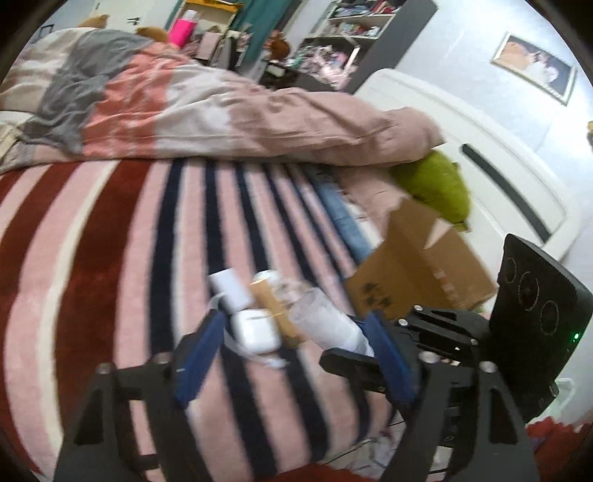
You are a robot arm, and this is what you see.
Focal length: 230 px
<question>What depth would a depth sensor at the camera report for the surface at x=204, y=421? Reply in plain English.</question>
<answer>Roughly 14.7 cm from the viewpoint.</answer>
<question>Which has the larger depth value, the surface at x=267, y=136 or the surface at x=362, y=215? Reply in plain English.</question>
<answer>It would be the surface at x=362, y=215.</answer>
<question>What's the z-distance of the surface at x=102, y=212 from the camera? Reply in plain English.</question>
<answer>It's about 22.5 cm away.</answer>
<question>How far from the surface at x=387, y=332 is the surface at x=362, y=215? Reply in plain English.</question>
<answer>It comes to 52.6 cm.</answer>
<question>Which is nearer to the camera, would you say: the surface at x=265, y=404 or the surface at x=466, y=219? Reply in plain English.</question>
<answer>It looks like the surface at x=265, y=404 is nearer.</answer>
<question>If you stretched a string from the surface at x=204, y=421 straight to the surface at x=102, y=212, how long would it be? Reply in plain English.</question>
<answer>About 28.6 cm.</answer>
